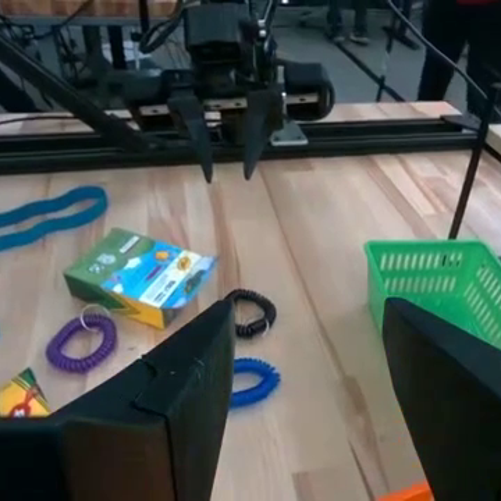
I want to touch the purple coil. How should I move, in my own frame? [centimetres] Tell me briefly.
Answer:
15.8 centimetres to the left, 14.3 centimetres down and 18.5 centimetres forward, relative to the hand.
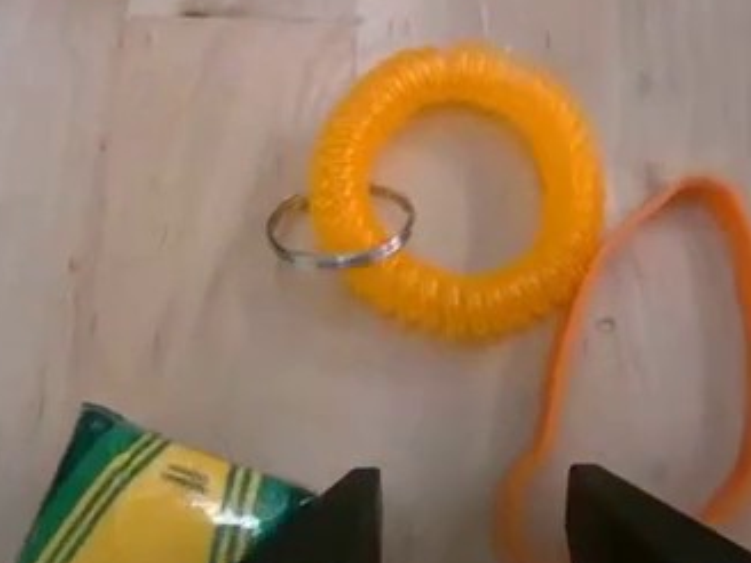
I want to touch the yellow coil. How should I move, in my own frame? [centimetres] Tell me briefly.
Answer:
0.1 centimetres to the left, 2.5 centimetres up and 2.2 centimetres forward, relative to the hand.
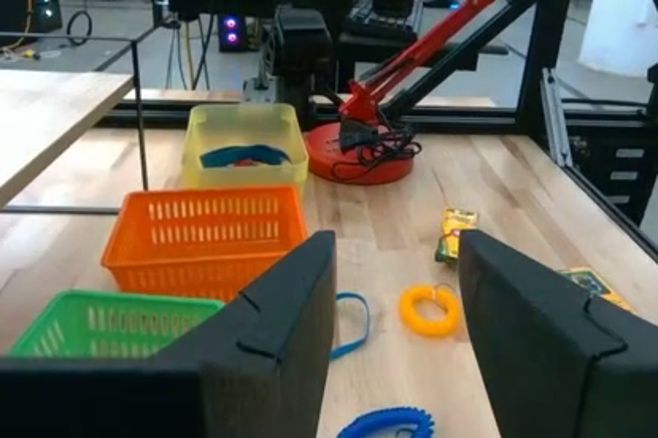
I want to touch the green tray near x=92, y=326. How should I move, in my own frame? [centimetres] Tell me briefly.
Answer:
18.5 centimetres to the left, 16.6 centimetres down and 18.4 centimetres forward, relative to the hand.
